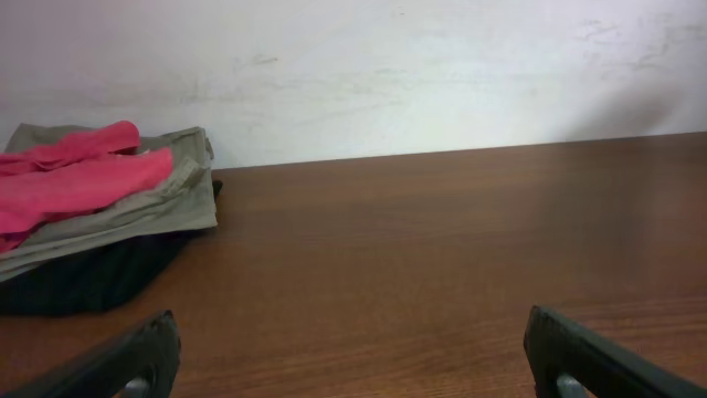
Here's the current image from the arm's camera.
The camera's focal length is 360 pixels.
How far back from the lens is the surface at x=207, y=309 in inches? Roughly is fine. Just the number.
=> 13
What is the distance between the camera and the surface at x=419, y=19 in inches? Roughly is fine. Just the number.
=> 22
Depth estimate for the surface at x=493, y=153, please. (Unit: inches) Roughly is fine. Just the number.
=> 26
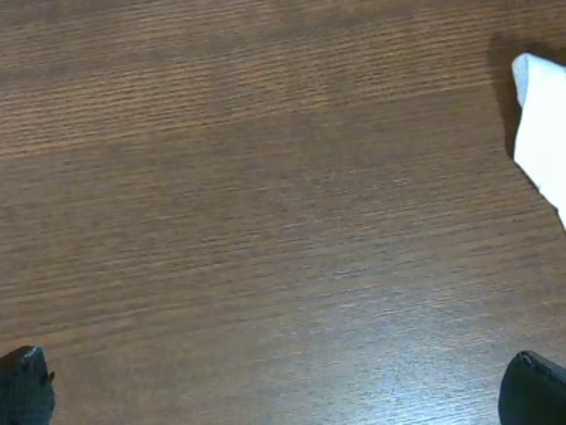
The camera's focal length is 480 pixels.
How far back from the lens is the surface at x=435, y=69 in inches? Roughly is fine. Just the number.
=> 11
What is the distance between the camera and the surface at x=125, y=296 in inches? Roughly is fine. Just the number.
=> 10
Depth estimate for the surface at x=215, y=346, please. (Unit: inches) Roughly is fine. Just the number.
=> 10
